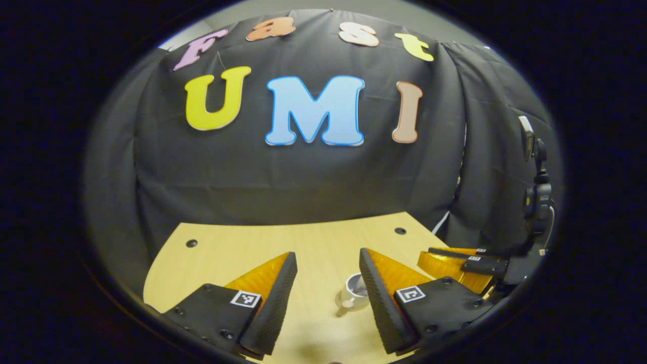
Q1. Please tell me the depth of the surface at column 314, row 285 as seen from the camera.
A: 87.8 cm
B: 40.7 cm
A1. B: 40.7 cm

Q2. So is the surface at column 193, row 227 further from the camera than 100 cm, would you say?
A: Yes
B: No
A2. B: No

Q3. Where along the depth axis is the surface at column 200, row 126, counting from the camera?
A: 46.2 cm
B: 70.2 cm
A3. A: 46.2 cm

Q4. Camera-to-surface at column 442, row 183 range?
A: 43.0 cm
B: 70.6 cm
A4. B: 70.6 cm

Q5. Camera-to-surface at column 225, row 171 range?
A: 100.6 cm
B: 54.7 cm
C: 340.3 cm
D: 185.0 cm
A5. B: 54.7 cm

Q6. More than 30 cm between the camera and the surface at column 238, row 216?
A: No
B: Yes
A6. B: Yes

